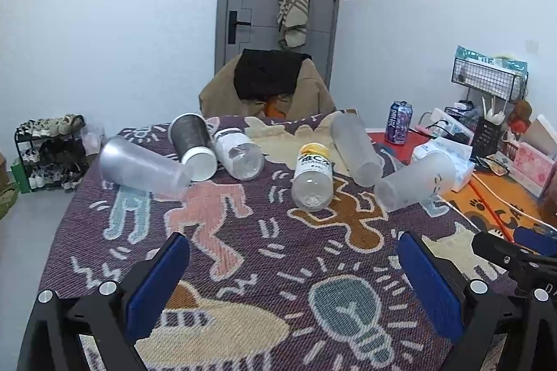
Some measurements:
Looking at the yellow-capped bottle seen at [313, 178], how wide is it? Give it in cm. 5.9 cm
What's the straight distance from the coat seen at [267, 85] over to the patterned cloth seen at [275, 270]? Give it in cm. About 91.4 cm.
Who's closer to the camera, the patterned cloth seen at [275, 270] or the frosted cup seen at [417, 183]? The patterned cloth is in front.
What distance separates the dark cup seen at [191, 143] from the camera? Give it in cm. That's 43.3 cm.
Camera distance of the purple can seen at [399, 122]? Give it in cm. Depth: 65.6 cm.
